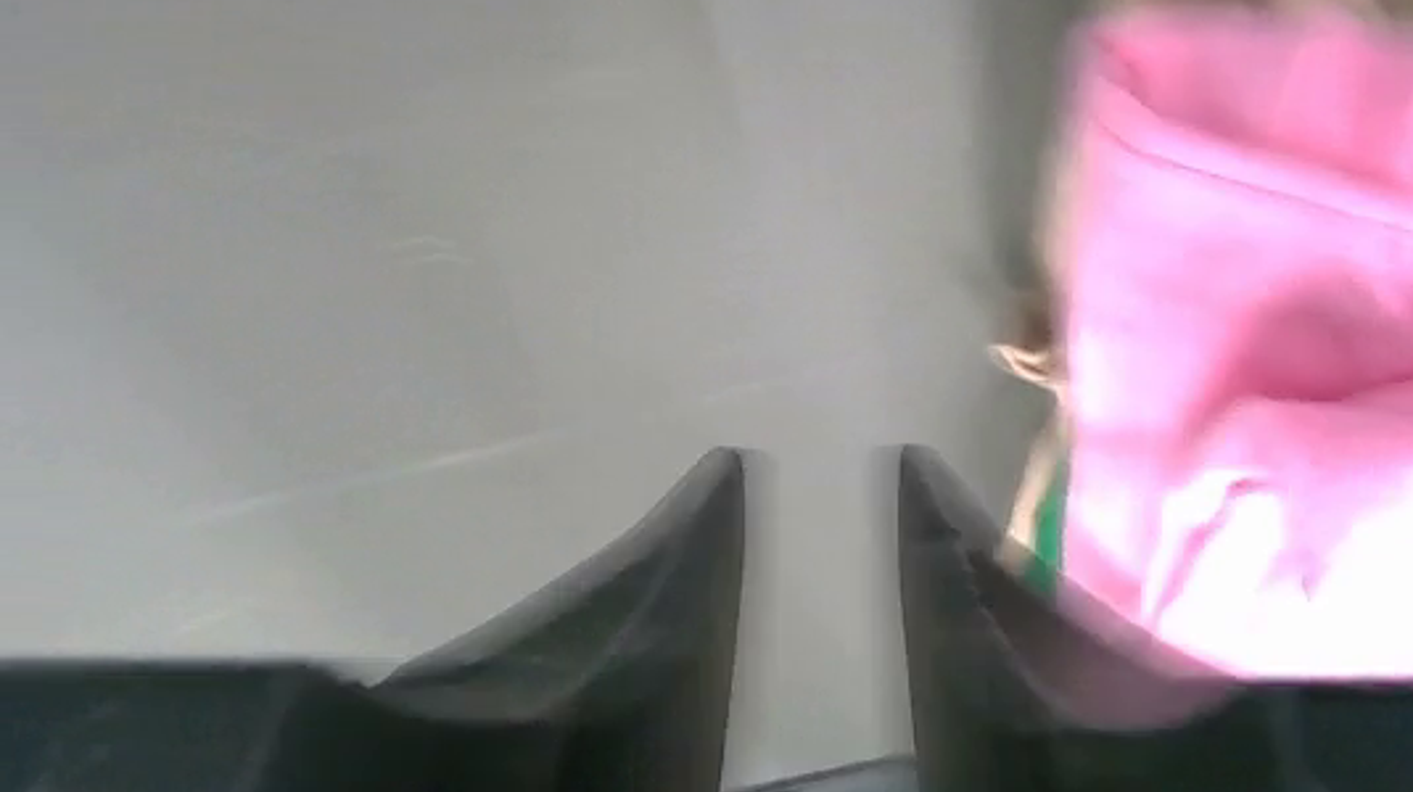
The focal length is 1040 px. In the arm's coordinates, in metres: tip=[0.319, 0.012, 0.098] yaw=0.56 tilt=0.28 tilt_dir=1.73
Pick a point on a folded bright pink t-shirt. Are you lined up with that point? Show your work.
Folded bright pink t-shirt: pixel (1321, 318)
Going straight down, the gripper lands at: (777, 182)
Error right in the image: about 0.086 m
Error up in the image: about 0.006 m, ignoring height (the point only appears below the landing spot because of the viewpoint)
Image right, in the arm's axes = (cos(yaw), sin(yaw)) = (cos(0.56), sin(0.56)) = (0.847, 0.531)
Image up, in the arm's axes = (-sin(yaw), cos(yaw)) = (-0.531, 0.847)
Move = error right * image right + error up * image up = 0.086 * (0.847, 0.531) + 0.006 * (-0.531, 0.847) = (0.070, 0.051) m
New position = tip + move = (0.319, 0.012) + (0.070, 0.051) = (0.389, 0.063) m
Length of the move = sqrt(0.070^2 + 0.051^2) = 0.087 m
Lined up (within 0.02 m)? 0.087 >= 0.02, so no
